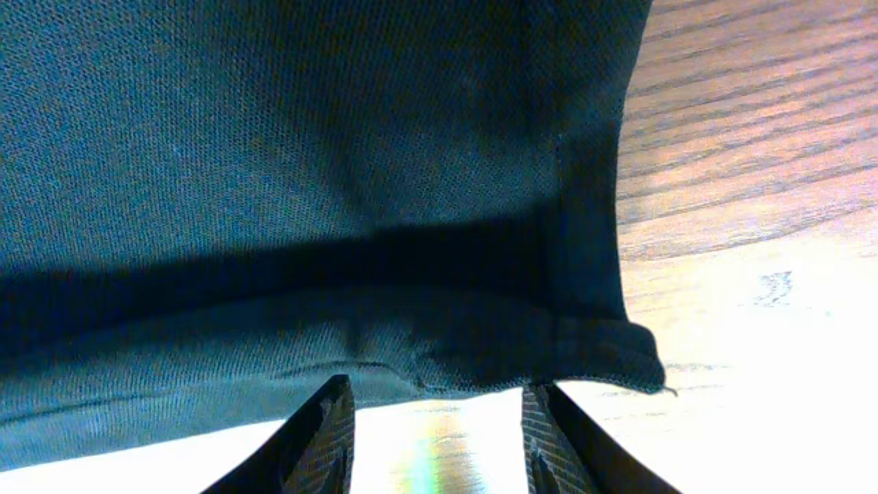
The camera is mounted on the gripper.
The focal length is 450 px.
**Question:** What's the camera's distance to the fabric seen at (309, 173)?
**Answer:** 10.9 cm

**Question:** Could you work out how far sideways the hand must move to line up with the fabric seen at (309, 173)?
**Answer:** 3.1 cm to the left

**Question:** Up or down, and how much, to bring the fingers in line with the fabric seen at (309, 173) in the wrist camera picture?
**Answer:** 4.2 cm up

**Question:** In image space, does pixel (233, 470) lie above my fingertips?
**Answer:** no

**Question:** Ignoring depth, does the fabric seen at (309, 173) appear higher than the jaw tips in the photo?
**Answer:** yes

